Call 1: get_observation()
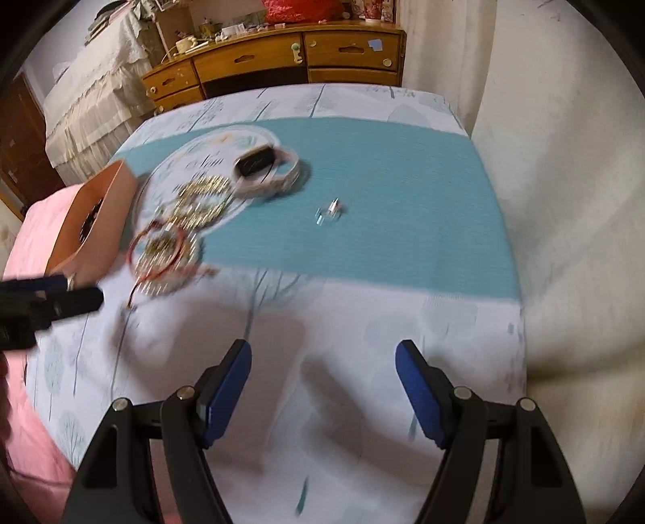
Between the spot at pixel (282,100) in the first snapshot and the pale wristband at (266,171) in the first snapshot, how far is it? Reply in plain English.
The Euclidean distance from the pale wristband at (266,171) in the first snapshot to the spot at pixel (282,100) in the first snapshot measures 0.193 m.

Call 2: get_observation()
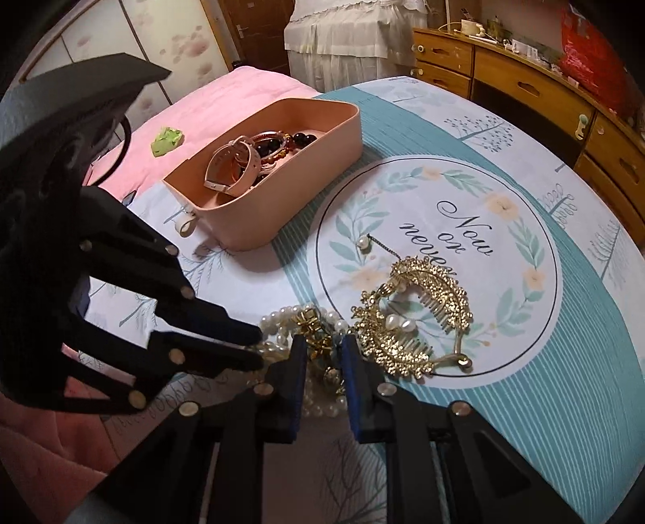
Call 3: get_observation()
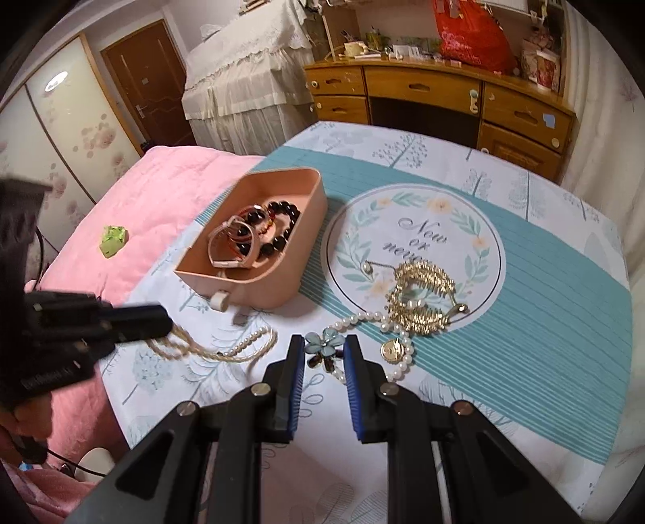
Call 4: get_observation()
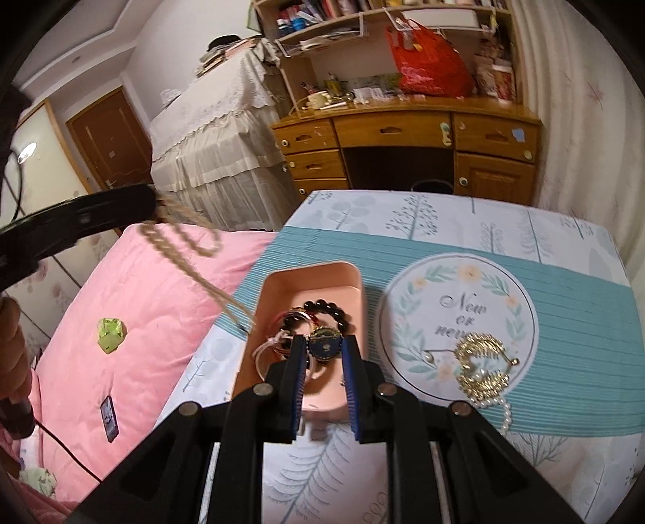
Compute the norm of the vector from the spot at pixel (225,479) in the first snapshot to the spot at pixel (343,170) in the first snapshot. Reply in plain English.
The spot at pixel (225,479) in the first snapshot and the spot at pixel (343,170) in the first snapshot are 0.283 m apart.

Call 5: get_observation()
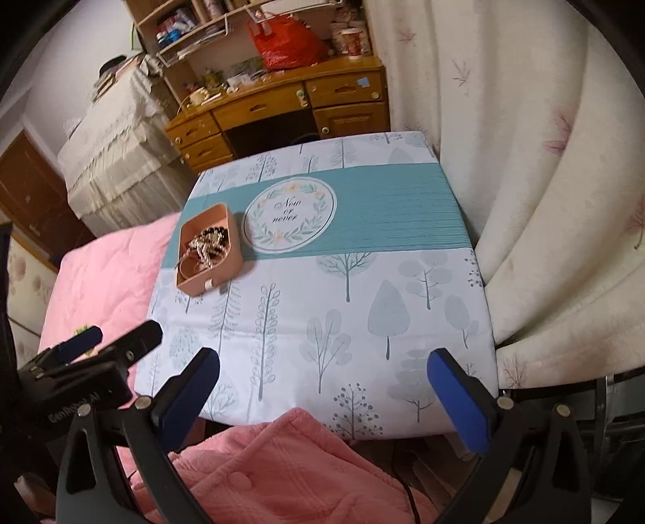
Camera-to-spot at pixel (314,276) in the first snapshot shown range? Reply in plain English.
From where the picture was taken, the spot at pixel (314,276) in the first snapshot shown is about 0.180 m away.

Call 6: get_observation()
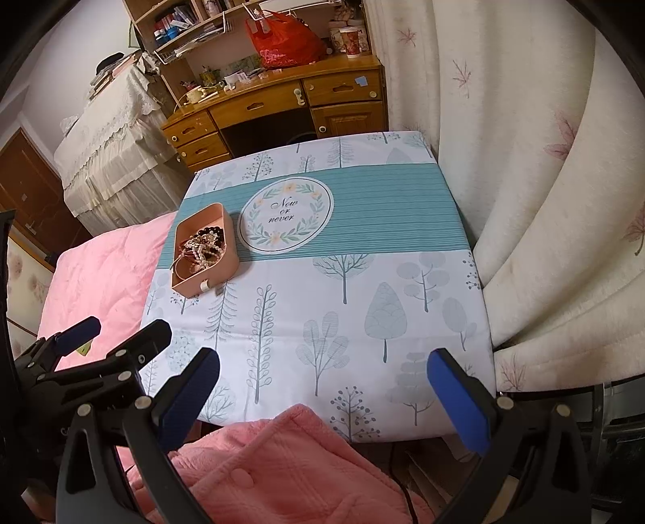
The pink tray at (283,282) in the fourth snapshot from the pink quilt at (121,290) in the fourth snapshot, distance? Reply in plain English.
The Euclidean distance from the pink tray at (283,282) in the fourth snapshot to the pink quilt at (121,290) in the fourth snapshot measures 1.002 m.

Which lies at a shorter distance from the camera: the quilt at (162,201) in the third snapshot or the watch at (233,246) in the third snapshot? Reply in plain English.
Comparing how far the quilt at (162,201) in the third snapshot and the watch at (233,246) in the third snapshot are from the camera, the nearer is the watch.

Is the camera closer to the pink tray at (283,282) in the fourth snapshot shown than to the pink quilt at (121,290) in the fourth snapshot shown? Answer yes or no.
Yes.

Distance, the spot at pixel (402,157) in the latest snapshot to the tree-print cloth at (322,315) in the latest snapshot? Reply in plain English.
The real-world distance between the spot at pixel (402,157) in the latest snapshot and the tree-print cloth at (322,315) in the latest snapshot is approximately 0.395 m.

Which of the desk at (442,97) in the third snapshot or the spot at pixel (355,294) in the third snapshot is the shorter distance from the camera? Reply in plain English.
Comparing how far the desk at (442,97) in the third snapshot and the spot at pixel (355,294) in the third snapshot are from the camera, the nearer is the spot at pixel (355,294) in the third snapshot.

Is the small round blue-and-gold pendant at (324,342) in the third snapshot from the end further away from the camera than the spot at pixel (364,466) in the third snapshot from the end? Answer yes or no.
No.

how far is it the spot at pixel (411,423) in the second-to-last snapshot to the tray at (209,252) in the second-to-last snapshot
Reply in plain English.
Taking depth into account, the spot at pixel (411,423) in the second-to-last snapshot and the tray at (209,252) in the second-to-last snapshot are 0.462 m apart.

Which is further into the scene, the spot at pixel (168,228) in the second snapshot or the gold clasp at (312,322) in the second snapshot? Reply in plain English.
Comparing how far the spot at pixel (168,228) in the second snapshot and the gold clasp at (312,322) in the second snapshot are from the camera, the farther is the spot at pixel (168,228) in the second snapshot.

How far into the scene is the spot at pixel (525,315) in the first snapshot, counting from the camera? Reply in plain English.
In camera coordinates, the spot at pixel (525,315) in the first snapshot has a depth of 0.150 m.

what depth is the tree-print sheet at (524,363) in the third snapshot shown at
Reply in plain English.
The z-distance from the camera to the tree-print sheet at (524,363) in the third snapshot shown is 0.152 m.

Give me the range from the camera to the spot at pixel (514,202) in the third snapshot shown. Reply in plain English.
From the lens, the spot at pixel (514,202) in the third snapshot shown is about 0.249 m away.

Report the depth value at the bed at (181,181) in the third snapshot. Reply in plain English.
The distance between the lens and the bed at (181,181) in the third snapshot is 0.792 m.

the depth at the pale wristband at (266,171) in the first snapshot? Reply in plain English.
Looking through the camera, the pale wristband at (266,171) in the first snapshot is about 0.235 m away.

